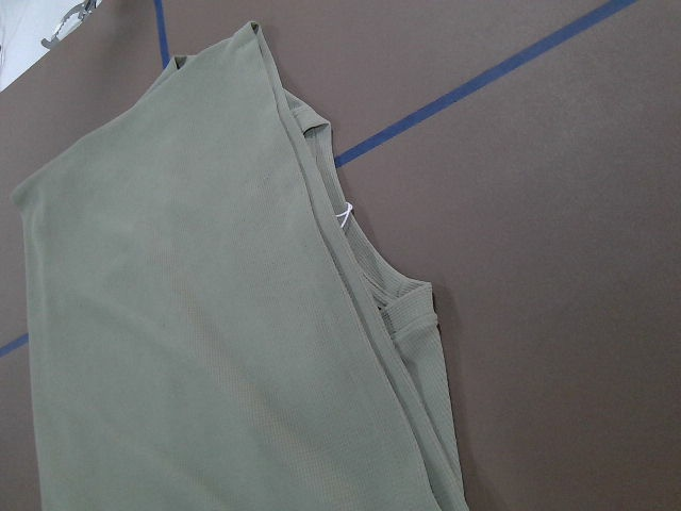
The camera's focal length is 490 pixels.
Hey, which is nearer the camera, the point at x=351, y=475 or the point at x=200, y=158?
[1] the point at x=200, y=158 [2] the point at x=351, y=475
2

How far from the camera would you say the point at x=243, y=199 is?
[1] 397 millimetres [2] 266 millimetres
1

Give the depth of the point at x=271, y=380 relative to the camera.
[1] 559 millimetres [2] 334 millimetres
2

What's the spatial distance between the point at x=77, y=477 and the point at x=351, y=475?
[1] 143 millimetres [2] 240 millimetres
2

